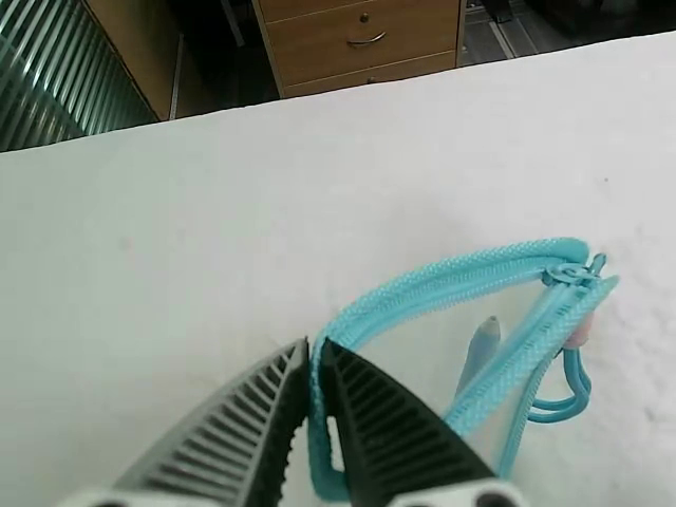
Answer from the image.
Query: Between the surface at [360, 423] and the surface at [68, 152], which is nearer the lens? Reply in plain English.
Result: Out of the surface at [68, 152] and the surface at [360, 423], closest to the camera is the surface at [360, 423].
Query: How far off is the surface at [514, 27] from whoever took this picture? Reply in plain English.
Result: The depth of the surface at [514, 27] is 156.0 cm.
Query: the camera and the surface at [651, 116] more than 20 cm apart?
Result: yes
